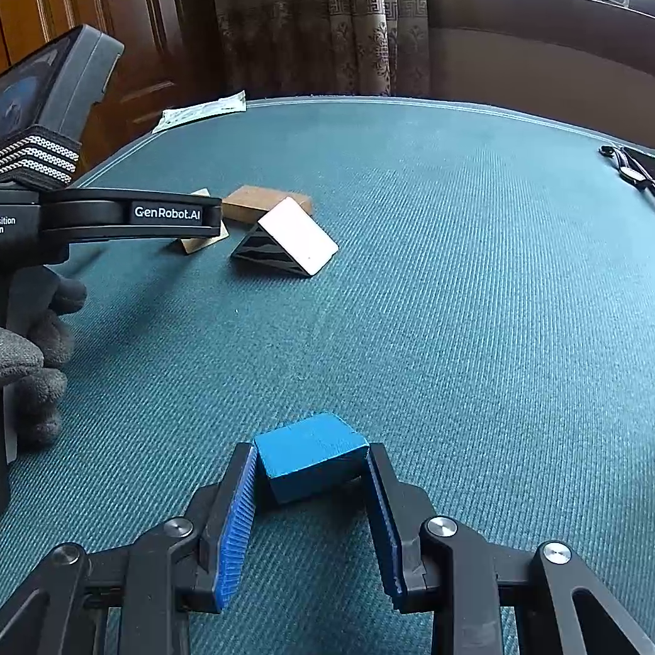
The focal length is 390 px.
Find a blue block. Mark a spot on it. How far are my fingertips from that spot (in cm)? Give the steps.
Where the fingertips would meet: pixel (317, 460), depth ≈ 12.9 cm
Blue block: pixel (306, 457), depth ≈ 11.3 cm
Ahead = object depth − fingertip depth = 11.3 − 12.9 = -1.6 cm
Right of the fingertips ≈ -0.4 cm
Down from the fingertips ≈ -0.6 cm
Total distance = √(ahead² + right² + down²) = √((-1.6)² + (-0.4)² + (-0.6)²) = 1.8 cm
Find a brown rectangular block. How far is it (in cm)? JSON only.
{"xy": [246, 204], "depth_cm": 23.8}
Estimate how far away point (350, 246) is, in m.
0.22
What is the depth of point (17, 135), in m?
0.09
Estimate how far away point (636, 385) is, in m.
0.13
